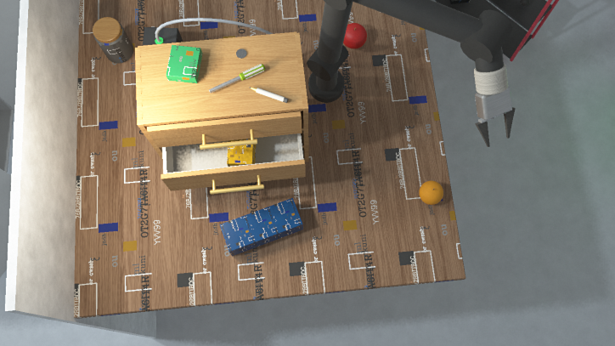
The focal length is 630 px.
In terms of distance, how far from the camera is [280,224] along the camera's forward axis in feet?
5.48

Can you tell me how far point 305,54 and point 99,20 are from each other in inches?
23.08

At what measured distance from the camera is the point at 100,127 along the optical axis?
5.991ft

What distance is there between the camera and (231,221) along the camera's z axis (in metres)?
1.67

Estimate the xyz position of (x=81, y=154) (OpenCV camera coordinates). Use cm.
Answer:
(-63.7, -5.3, 180.2)

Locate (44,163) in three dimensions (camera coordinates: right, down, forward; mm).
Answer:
(-641, -23, 1567)

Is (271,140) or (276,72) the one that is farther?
(271,140)

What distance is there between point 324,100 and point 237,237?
0.48 m

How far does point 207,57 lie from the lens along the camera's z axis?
57.55 inches

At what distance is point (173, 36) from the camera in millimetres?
1772

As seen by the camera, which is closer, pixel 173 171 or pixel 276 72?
pixel 276 72

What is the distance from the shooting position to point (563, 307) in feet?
8.45

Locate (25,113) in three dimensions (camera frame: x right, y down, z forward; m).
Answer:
(-0.650, -0.137, 1.483)

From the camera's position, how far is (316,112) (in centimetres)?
183.7

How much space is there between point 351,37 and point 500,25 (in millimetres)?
586

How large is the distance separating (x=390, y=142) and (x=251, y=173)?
459 millimetres

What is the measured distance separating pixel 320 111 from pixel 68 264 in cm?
79.8

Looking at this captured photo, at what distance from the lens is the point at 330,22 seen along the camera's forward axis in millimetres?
1442

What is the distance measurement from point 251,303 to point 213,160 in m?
1.10

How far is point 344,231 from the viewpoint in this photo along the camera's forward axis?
173.3cm
